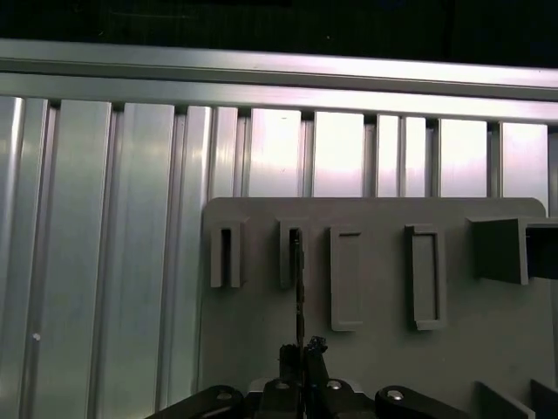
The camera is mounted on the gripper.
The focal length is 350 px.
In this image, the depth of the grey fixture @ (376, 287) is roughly 203 mm.
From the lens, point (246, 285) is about 202 mm away.
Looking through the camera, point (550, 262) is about 188 mm away.
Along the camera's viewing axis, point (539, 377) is 202 mm out.
